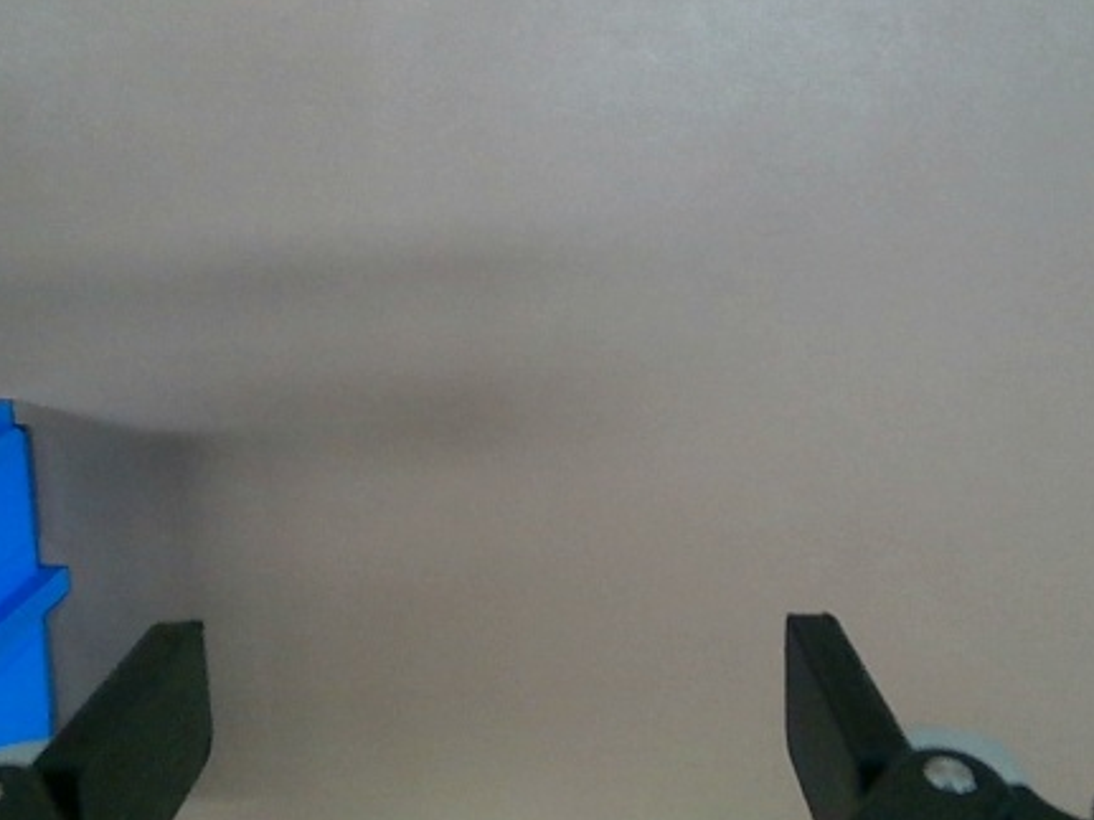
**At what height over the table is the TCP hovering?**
0.450 m

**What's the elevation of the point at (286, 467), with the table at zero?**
0.000 m

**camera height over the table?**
0.601 m

